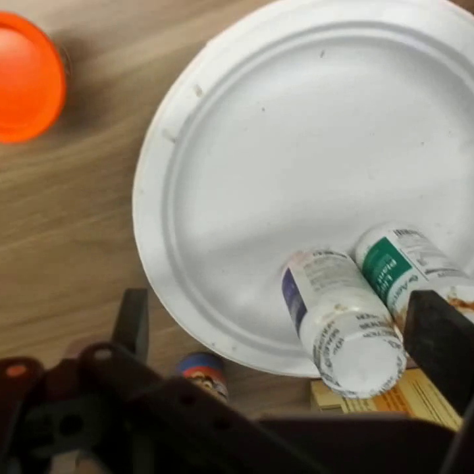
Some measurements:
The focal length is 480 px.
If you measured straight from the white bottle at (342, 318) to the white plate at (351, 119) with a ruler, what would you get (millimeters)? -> 106 millimeters
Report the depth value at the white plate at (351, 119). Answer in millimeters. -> 257 millimeters
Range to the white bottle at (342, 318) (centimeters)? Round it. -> 23 centimeters
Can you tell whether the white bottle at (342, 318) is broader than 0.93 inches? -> yes
